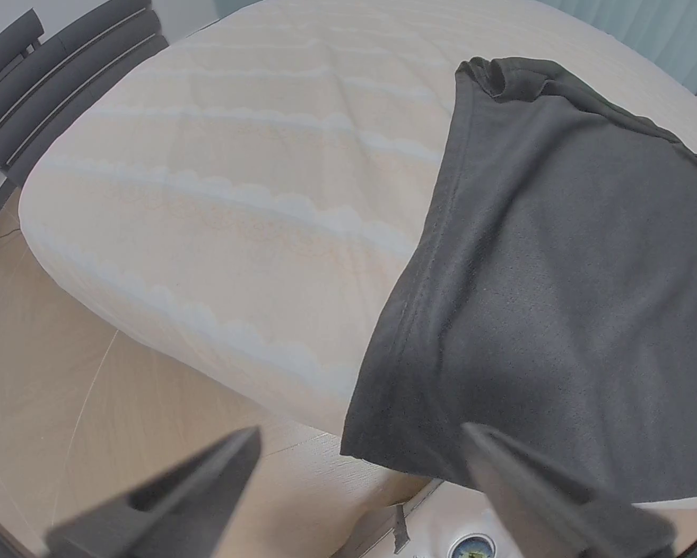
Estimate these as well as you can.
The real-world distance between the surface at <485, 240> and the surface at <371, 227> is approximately 0.06 m.
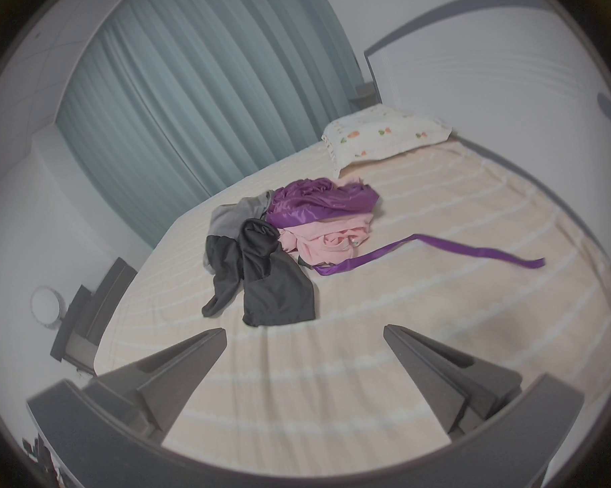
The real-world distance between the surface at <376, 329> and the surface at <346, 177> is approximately 0.47 m.
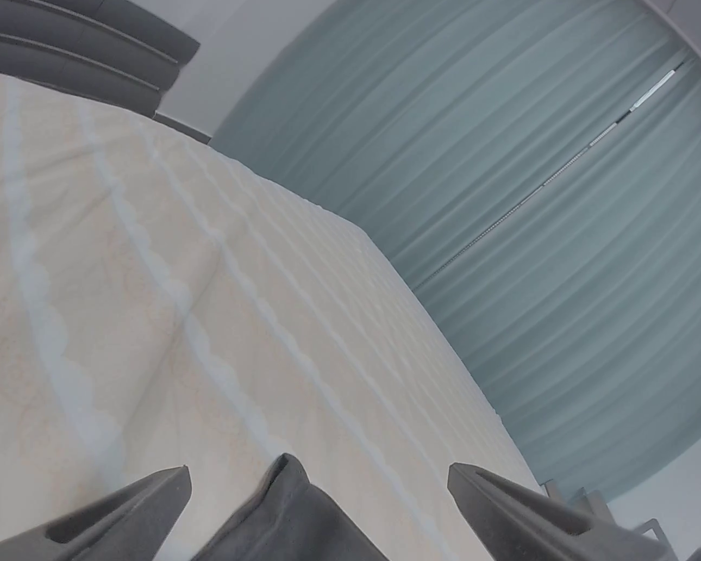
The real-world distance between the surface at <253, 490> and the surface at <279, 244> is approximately 0.28 m.
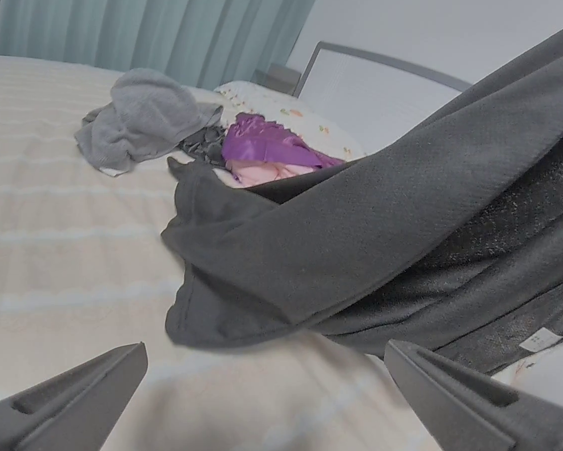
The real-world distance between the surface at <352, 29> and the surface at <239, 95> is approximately 0.69 m.
